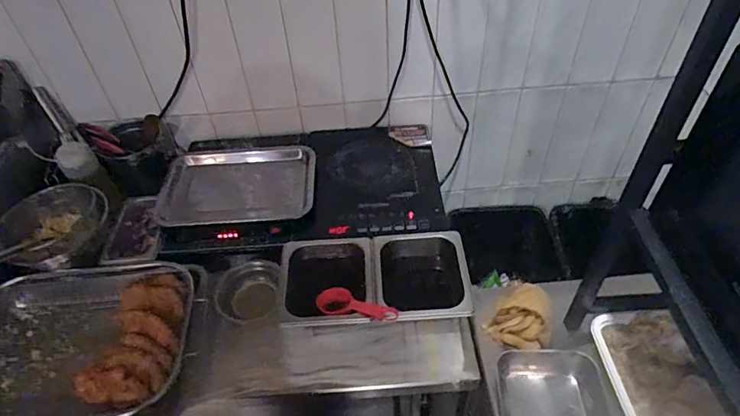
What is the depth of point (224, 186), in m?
0.978
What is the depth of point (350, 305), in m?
0.778
